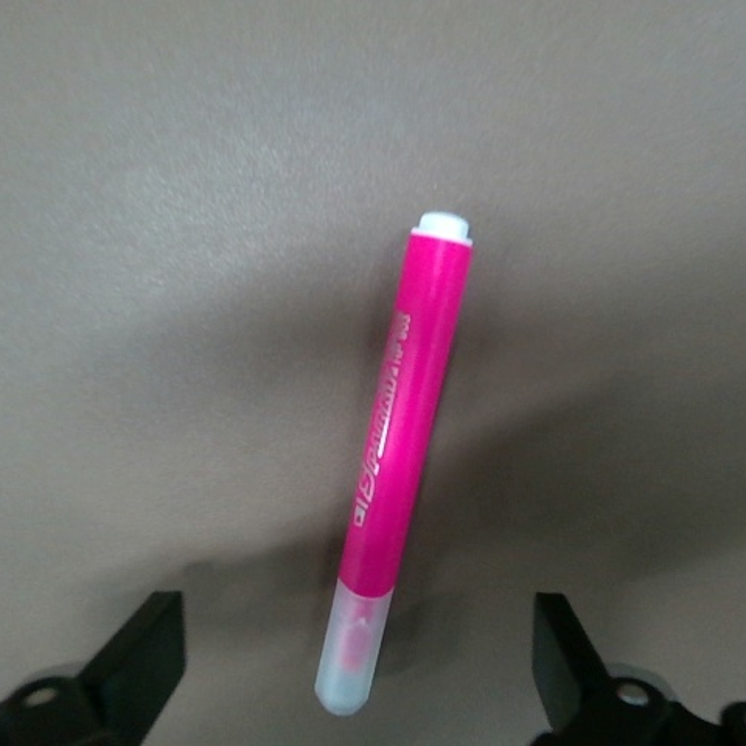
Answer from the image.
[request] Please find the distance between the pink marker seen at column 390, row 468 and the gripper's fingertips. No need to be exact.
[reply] 0.05 m
